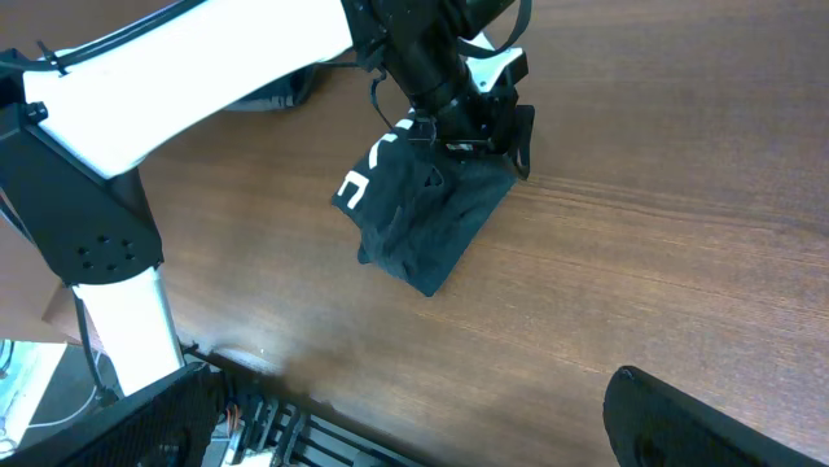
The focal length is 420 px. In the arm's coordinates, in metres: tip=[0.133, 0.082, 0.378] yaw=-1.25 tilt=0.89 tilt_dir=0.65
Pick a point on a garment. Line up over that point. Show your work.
Garment: pixel (419, 196)
Spot straight below the gripper: (554, 405)
Gap right in the image ≈ -0.126 m
Gap up in the image ≈ 0.236 m
Image right, in the arm's axes = (cos(yaw), sin(yaw)) = (cos(-1.25), sin(-1.25)) = (0.315, -0.949)
Image up, in the arm's axes = (-sin(yaw), cos(yaw)) = (0.949, 0.315)
Move = gap right × image right + gap up × image up = -0.126 × (0.315, -0.949) + 0.236 × (0.949, 0.315) = (0.184, 0.194) m
Goal = tip + move = (0.133, 0.082) + (0.184, 0.194) = (0.317, 0.276) m
Length of the move = √(0.184² + 0.194²) = 0.267 m
Lined up already (within 0.02 m)? 0.267 ≥ 0.02, so no
